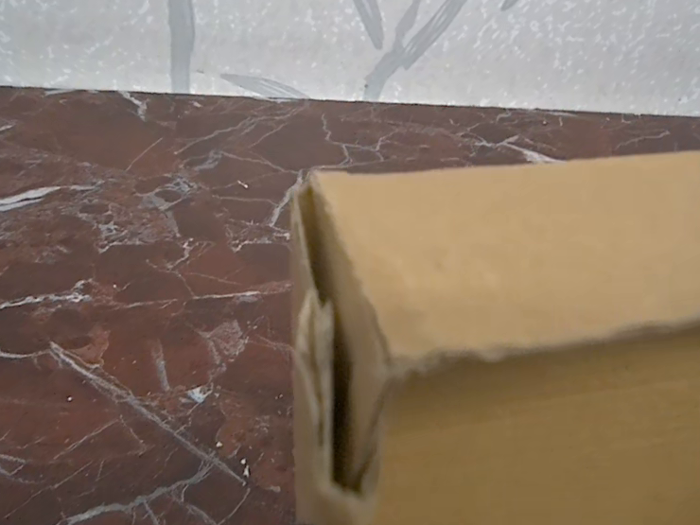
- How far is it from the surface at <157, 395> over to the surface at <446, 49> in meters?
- Around 0.479 m
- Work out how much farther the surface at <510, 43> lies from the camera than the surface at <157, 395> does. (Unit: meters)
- Around 0.334 m
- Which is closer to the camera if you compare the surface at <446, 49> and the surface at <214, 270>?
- The surface at <214, 270>
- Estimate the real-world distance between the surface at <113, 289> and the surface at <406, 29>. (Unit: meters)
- Around 0.409 m
